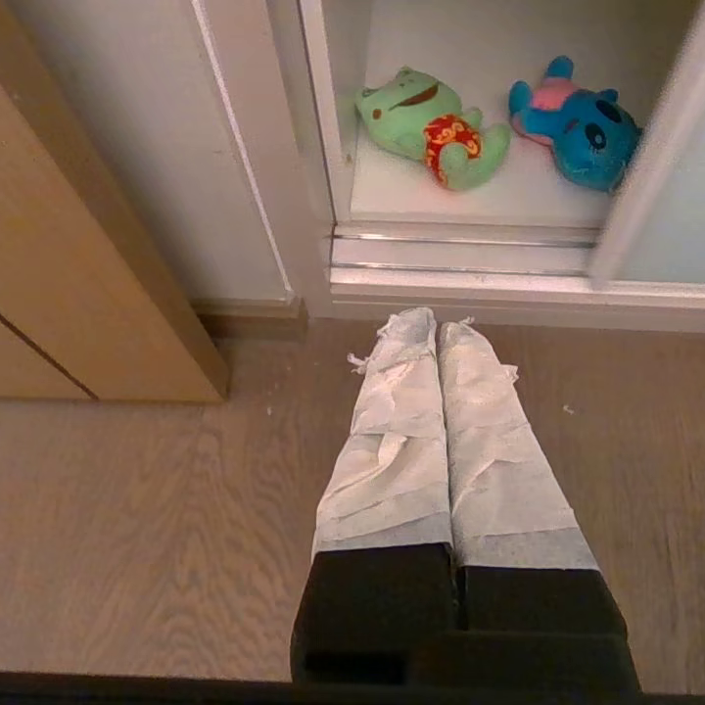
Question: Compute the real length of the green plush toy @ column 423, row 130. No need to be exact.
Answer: about 18cm

